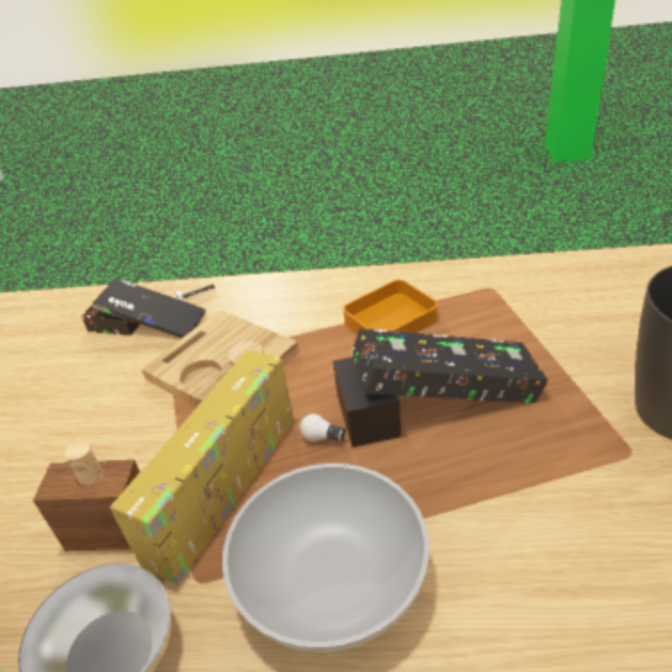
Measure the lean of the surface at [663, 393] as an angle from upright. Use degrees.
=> 7
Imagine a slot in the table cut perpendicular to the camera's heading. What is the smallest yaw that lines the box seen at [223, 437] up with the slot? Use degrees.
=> 64
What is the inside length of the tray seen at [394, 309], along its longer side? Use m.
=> 0.072
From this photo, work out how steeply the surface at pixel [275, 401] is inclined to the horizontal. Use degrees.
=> 90
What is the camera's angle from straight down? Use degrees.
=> 51
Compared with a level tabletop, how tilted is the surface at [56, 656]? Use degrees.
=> 41
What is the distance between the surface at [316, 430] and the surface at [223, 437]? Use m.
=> 0.088
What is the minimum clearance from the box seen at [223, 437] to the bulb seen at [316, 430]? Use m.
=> 0.013
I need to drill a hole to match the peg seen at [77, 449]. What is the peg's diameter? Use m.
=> 0.016
